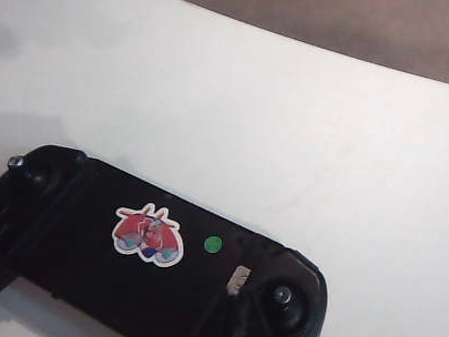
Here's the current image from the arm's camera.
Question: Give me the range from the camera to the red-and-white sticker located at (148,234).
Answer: 0.291m.

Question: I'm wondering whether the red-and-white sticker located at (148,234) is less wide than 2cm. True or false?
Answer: False.

